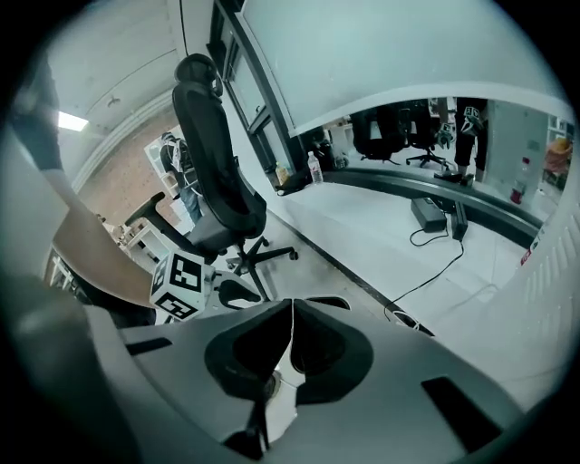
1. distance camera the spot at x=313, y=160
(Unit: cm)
Approximately 84.4 cm
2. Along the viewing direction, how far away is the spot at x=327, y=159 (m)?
Approximately 0.969 m
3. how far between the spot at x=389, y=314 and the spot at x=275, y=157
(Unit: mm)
Approximately 2038 mm
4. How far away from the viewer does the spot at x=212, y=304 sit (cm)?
Approximately 19.8 cm
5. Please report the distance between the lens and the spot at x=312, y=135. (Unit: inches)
Approximately 36.6 in
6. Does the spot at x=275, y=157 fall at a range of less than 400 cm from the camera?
Yes
